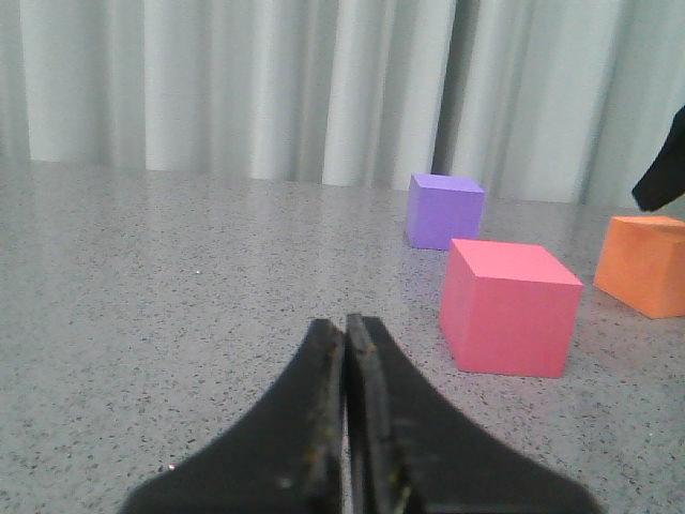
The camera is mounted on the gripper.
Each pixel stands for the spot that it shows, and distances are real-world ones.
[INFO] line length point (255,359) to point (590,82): 0.594 m
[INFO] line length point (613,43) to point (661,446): 0.566 m
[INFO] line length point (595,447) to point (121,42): 0.673 m
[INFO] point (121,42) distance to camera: 0.670 m
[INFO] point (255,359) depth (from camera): 0.297 m
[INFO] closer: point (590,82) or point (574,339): point (574,339)
